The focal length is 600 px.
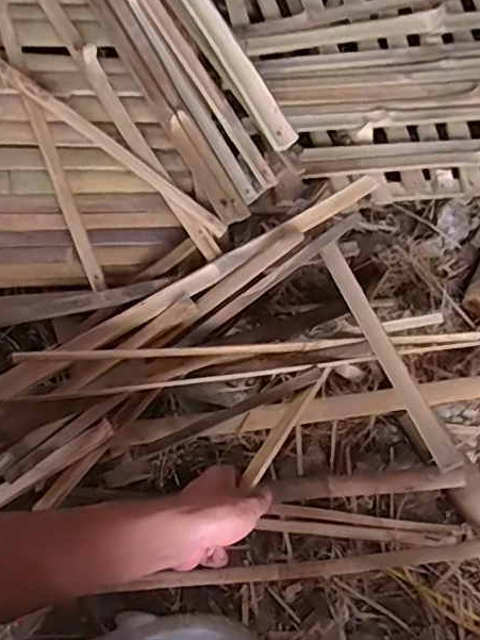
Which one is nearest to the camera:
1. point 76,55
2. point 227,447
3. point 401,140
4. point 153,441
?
point 153,441

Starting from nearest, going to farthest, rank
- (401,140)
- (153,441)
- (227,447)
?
(153,441) → (227,447) → (401,140)

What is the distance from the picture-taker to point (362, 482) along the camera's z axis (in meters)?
0.70

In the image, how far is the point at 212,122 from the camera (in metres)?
0.76

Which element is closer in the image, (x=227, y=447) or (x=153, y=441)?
(x=153, y=441)

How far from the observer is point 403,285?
2.759 feet

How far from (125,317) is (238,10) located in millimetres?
522

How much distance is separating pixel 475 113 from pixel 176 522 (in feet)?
2.47

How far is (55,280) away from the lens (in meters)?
0.69

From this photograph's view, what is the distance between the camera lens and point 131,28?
2.626 feet

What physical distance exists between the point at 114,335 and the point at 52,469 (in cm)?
15.9

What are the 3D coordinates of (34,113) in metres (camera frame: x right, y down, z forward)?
(-0.243, -0.229, 0.751)

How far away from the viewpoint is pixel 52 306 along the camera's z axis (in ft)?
2.12

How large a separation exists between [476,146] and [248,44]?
340mm

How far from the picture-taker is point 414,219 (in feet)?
2.88

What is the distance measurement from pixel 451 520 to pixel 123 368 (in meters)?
0.46

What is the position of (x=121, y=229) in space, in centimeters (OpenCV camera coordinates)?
(-14.0, -9.6, 72.6)

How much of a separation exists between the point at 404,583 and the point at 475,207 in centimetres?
53.3

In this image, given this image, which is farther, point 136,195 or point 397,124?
point 397,124

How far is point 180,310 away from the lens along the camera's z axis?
2.207ft

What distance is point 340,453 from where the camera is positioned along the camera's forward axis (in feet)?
2.44

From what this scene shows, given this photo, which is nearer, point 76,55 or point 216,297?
point 216,297

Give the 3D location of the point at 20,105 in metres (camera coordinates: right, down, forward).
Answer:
(-0.258, -0.237, 0.749)
